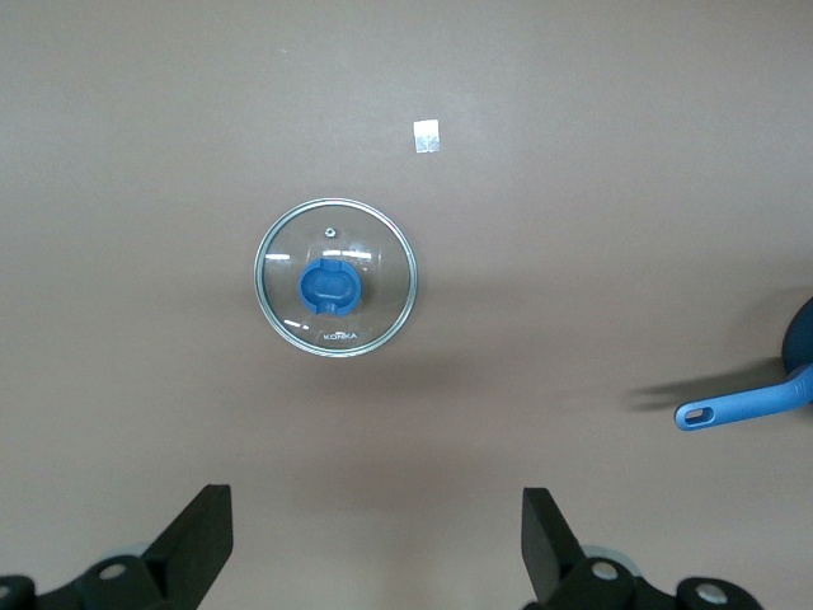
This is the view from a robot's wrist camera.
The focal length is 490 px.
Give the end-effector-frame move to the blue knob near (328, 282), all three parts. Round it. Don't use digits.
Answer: Seven centimetres to the left, six centimetres up and thirty-one centimetres forward.
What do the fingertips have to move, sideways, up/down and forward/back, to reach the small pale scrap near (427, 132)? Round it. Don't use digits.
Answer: Three centimetres to the right, twenty-one centimetres up and thirty-five centimetres forward.
